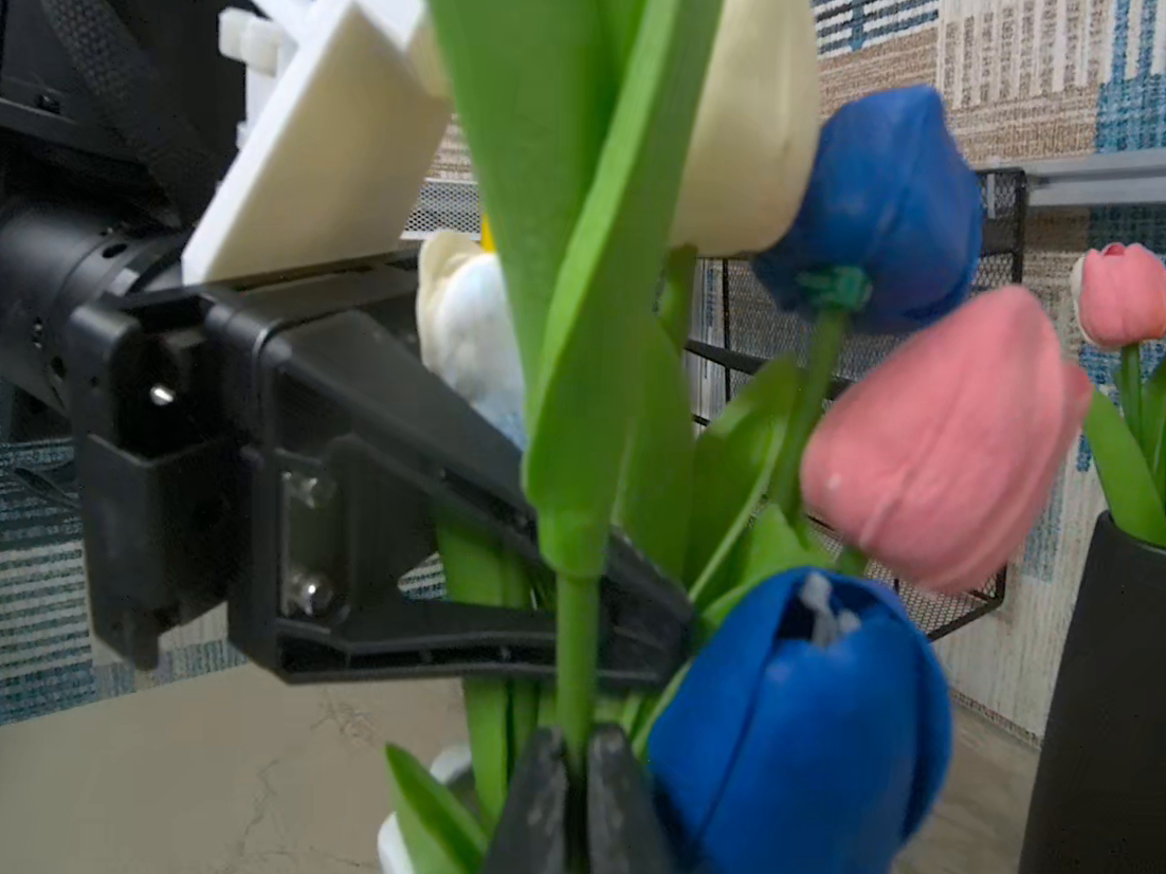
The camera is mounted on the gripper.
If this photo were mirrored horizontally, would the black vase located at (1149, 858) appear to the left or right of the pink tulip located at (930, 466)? left
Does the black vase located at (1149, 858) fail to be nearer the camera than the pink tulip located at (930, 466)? yes
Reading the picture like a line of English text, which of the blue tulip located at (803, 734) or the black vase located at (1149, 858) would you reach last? the black vase
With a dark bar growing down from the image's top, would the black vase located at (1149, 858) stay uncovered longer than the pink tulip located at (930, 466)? yes
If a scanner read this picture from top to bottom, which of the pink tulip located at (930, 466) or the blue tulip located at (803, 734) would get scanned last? the blue tulip
